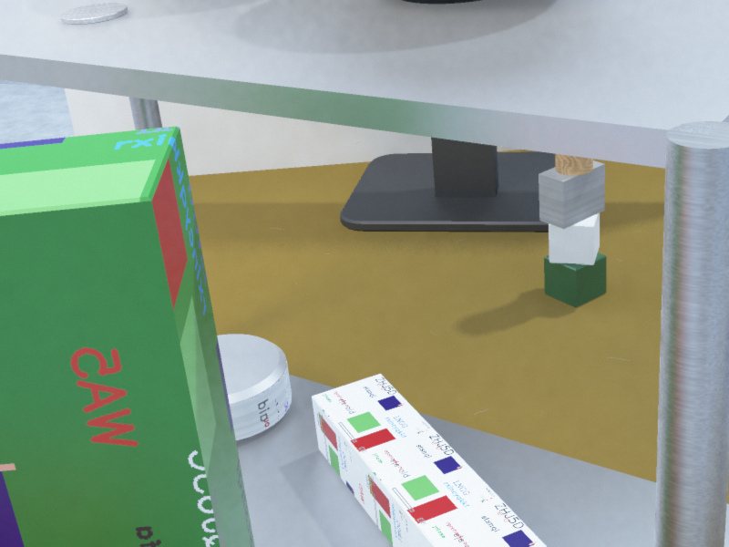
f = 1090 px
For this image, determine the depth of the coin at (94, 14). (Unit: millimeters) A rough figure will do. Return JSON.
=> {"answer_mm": 404}
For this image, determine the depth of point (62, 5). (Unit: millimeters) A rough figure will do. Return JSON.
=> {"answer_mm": 435}
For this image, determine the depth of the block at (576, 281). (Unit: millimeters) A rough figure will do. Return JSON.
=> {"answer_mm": 796}
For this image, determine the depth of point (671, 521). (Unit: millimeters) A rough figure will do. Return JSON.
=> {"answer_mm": 280}
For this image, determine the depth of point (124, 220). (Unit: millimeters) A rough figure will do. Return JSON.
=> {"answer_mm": 250}
